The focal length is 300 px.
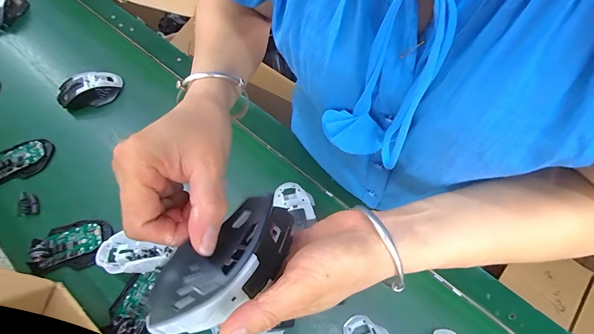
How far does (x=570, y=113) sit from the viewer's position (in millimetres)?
145

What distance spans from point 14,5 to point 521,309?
1161 mm

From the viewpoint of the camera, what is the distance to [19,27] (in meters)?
0.694

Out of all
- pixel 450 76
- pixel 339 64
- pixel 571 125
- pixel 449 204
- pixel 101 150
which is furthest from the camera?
pixel 101 150

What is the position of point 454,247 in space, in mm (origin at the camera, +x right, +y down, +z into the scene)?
(108, 56, 208)

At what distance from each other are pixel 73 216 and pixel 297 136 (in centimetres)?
39.8

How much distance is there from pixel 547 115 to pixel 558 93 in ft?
0.041

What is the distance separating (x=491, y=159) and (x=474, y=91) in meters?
0.049

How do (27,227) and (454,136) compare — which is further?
(27,227)

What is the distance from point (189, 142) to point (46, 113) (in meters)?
0.575

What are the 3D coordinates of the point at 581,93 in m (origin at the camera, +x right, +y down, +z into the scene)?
(0.130, -0.033, 0.138)

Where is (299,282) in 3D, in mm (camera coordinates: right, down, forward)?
(1, 67, 176)

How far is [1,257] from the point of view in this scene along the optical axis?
1.529 feet

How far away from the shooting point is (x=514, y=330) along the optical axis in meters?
0.409

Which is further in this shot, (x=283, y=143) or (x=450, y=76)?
(x=283, y=143)

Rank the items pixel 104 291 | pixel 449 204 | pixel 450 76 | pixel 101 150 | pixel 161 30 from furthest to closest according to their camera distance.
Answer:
pixel 161 30 → pixel 101 150 → pixel 104 291 → pixel 449 204 → pixel 450 76

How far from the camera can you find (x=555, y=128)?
0.501 feet

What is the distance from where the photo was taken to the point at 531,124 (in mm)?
158

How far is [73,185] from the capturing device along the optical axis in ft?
1.737

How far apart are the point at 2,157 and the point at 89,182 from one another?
15.9 centimetres

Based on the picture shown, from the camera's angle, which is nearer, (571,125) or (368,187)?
(571,125)

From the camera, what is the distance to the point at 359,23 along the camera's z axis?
0.599 ft

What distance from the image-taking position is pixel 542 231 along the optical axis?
214 millimetres
